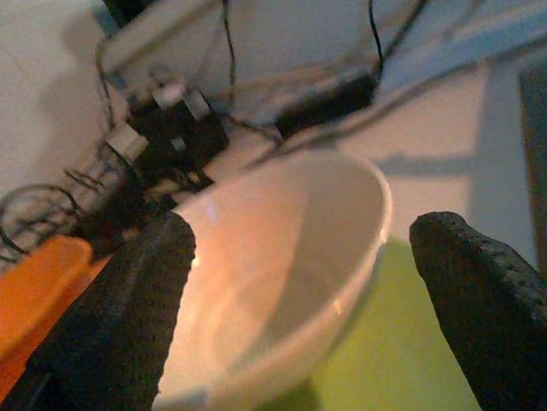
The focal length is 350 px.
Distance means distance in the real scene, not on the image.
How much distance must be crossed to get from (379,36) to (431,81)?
0.259 feet

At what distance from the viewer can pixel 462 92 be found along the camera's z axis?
0.338 m

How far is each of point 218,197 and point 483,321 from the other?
17.9 cm

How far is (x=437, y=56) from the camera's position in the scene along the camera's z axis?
387 mm

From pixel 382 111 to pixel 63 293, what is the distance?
0.357 m

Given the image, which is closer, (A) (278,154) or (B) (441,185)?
(B) (441,185)

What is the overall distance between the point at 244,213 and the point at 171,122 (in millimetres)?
352

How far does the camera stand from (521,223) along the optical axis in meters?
0.186

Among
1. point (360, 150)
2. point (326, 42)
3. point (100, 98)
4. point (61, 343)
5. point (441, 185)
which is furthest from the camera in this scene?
point (100, 98)

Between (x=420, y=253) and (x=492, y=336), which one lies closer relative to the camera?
(x=492, y=336)

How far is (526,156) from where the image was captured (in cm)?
22.7

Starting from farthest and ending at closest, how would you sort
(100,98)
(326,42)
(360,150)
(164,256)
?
1. (100,98)
2. (326,42)
3. (360,150)
4. (164,256)

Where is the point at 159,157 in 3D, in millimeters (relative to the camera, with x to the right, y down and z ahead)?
(-182, -78, 542)

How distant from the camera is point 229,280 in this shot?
0.223 meters

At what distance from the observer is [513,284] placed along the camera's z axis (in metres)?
0.060

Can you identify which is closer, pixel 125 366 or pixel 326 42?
pixel 125 366

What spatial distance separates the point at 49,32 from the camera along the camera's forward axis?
605 millimetres

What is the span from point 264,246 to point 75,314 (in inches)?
6.47

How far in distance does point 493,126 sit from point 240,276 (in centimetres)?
23.1

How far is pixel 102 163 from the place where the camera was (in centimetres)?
63.3

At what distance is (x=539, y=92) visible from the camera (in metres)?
0.278

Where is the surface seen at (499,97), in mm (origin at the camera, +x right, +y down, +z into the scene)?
(200, -98, 301)

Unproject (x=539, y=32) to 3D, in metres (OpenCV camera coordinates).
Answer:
(0.262, -0.173, 0.336)
